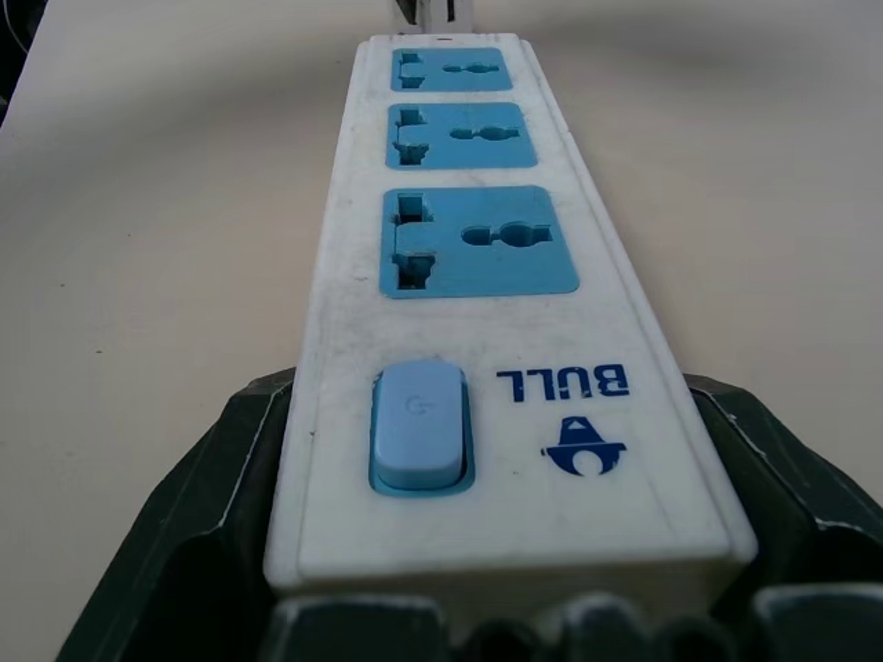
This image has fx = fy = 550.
Any idea how wide the pale blue switch is? -> 0.011 m
I'm curious how long the pale blue switch is. -> 0.016 m
the depth at the power strip at pixel x=498, y=454? -> 0.066 m
how far away is the power strip at pixel x=498, y=454 from the blue printed logo at pixel x=577, y=437 -> 0.010 m
